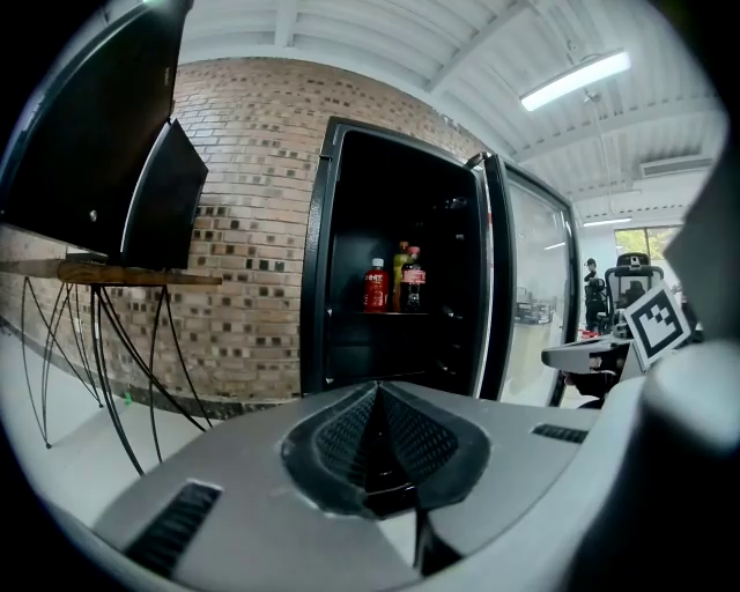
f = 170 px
Of the surface at (251, 290) and the surface at (391, 256), the one sitting further away is the surface at (251, 290).
Between the surface at (258, 319) and the surface at (505, 367), the nearer to the camera turns out to be the surface at (505, 367).
Weighing the surface at (290, 248) against the surface at (449, 201) for camera distance, the nearer is the surface at (449, 201).
From the lens, the surface at (302, 186) is about 761 millimeters away.
